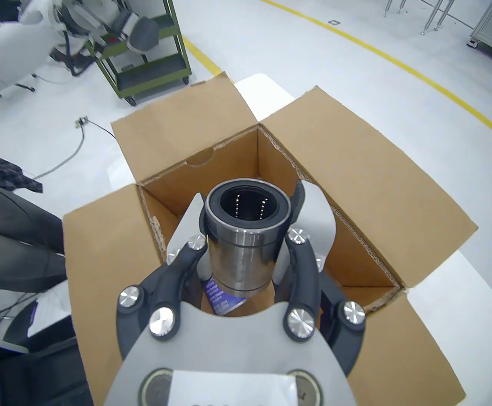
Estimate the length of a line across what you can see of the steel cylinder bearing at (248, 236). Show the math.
Real size ≈ 8.0 cm
Edges: (248, 178), (248, 297)
Apparent size = 297 - 178 = 119 px
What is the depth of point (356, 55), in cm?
174.0
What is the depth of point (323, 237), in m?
0.087
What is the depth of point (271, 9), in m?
2.355
